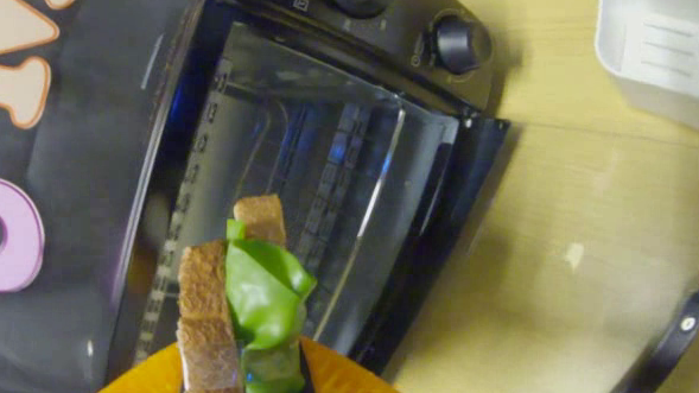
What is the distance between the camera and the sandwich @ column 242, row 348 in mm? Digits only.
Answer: 101
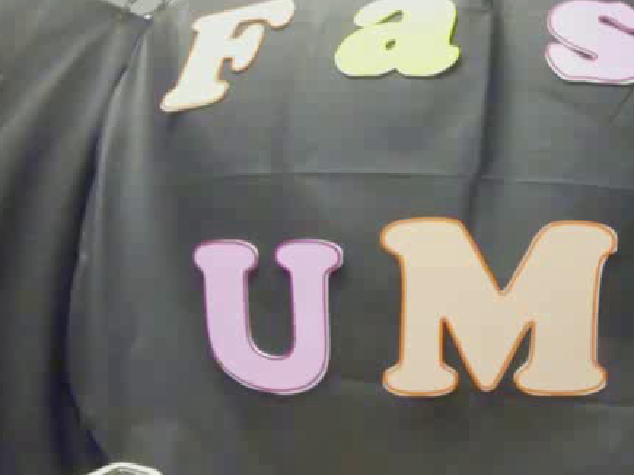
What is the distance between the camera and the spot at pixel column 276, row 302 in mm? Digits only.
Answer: 813
